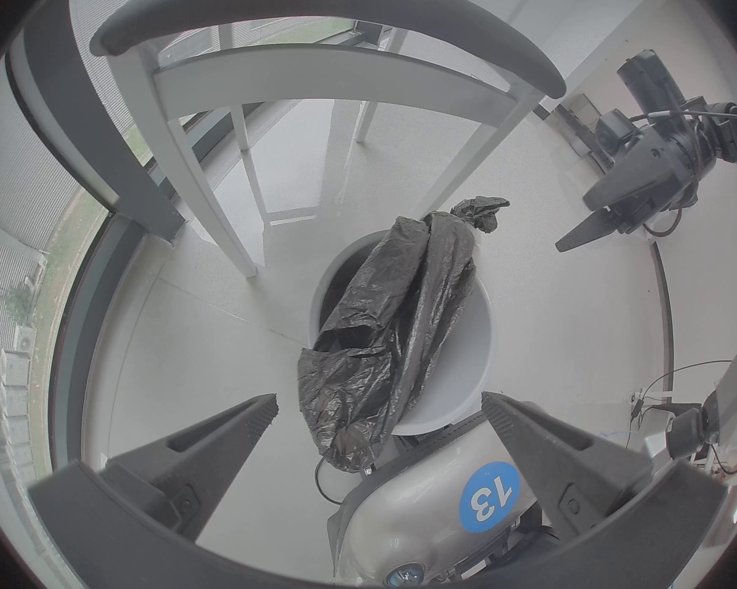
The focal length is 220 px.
the point at (238, 113) depth value (centimeters):
36.2
the point at (553, 181) → the point at (509, 114) length (centimeters):
113.1
camera depth of the point at (417, 305) (centimeters):
20.4
real distance the point at (238, 113) to the point at (257, 263) (centimeters):
35.7
depth of the point at (257, 263) (centimeters):
43.4
the point at (436, 379) z distance from camera (centimeters):
27.1
viewer distance to the point at (352, 183) (centimeters):
54.3
excess range of the point at (553, 181) relative to the point at (509, 114) (centimeters):
67.3
